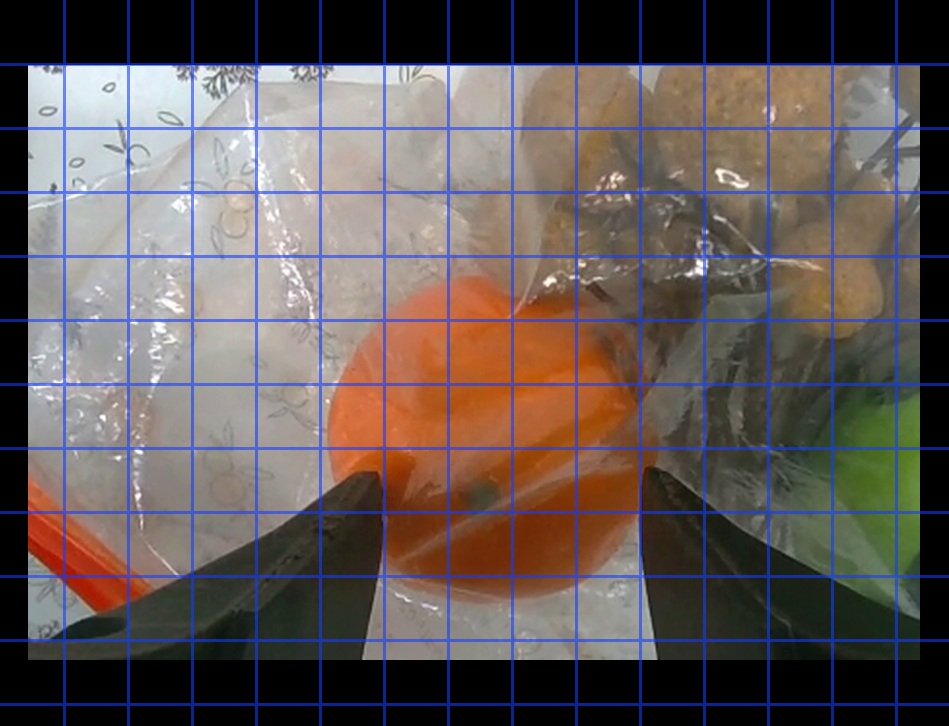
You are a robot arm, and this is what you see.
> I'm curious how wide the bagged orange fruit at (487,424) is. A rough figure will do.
About 0.06 meters.
